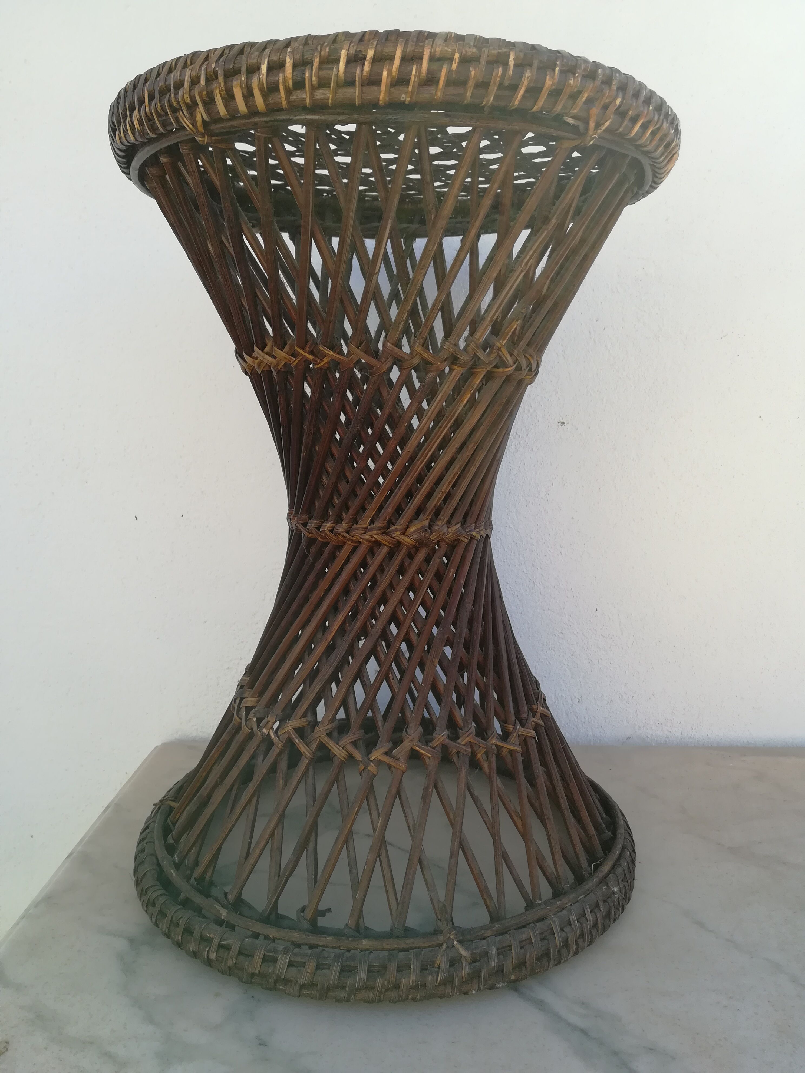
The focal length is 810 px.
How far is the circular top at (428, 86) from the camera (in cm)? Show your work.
Edge pixels: (108, 111), (677, 121)
Actual size: about 34.1 cm
Size in the image = sqrt((677 - 108)^2 + (121 - 111)^2) = 569 px
Distance = focal length * actual size / size in the image = 810 * 34.1 / 569 = 48.5 cm
